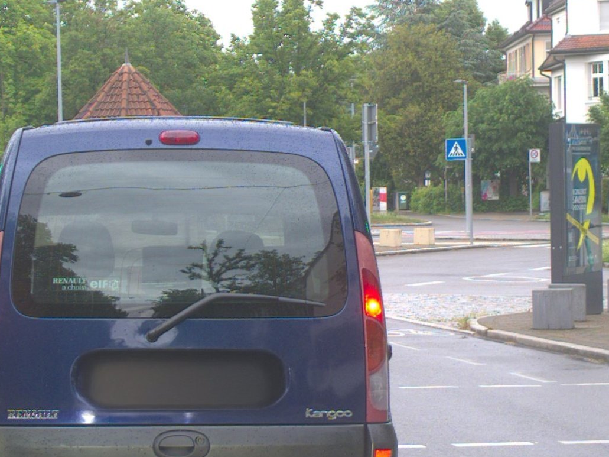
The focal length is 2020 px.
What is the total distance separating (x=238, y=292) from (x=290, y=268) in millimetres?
461

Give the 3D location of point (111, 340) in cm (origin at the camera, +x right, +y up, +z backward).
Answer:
(-67, -39, -703)

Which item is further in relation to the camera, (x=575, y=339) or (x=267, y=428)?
(x=575, y=339)

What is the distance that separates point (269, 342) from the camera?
23.2ft

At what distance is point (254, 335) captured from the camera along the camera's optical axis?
7.08 m

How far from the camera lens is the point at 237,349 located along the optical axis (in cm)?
706

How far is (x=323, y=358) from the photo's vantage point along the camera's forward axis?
7.08 metres

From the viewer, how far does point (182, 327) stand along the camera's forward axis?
709 cm

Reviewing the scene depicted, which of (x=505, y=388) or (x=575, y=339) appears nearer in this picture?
(x=505, y=388)

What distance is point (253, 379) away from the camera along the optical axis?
705 cm

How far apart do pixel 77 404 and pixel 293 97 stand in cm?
7321

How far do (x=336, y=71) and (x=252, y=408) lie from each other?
238 ft

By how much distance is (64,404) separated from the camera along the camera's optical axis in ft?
22.9

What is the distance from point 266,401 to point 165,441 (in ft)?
1.24

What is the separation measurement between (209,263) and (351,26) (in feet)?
238

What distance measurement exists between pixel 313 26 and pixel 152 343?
239 ft

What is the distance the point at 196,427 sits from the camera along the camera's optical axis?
7.01m

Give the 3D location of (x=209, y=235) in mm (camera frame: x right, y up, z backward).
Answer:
(-333, -22, -7074)

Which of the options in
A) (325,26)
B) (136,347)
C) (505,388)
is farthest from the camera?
(325,26)

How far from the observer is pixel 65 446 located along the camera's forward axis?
6.96 metres

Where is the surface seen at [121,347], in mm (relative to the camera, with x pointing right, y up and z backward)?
(-632, -408, -6969)

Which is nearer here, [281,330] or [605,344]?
[281,330]

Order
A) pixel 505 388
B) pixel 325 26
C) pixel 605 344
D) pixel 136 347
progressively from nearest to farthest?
pixel 136 347 → pixel 505 388 → pixel 605 344 → pixel 325 26
